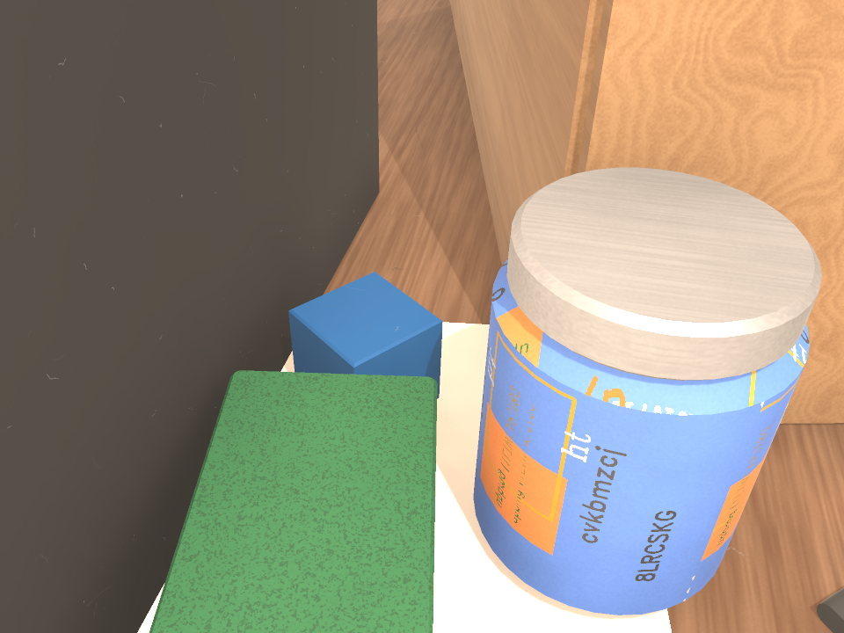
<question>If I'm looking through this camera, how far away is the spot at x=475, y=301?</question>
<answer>About 0.325 metres</answer>
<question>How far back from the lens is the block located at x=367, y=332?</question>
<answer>About 0.249 metres</answer>
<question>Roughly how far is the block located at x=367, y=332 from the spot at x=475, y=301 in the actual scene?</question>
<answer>About 0.086 metres</answer>
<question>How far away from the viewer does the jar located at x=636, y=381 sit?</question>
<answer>About 0.163 metres</answer>
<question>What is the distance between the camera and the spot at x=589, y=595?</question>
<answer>About 0.203 metres</answer>
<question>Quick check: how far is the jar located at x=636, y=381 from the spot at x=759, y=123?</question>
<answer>About 0.085 metres</answer>
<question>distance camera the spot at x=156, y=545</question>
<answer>About 0.210 metres</answer>
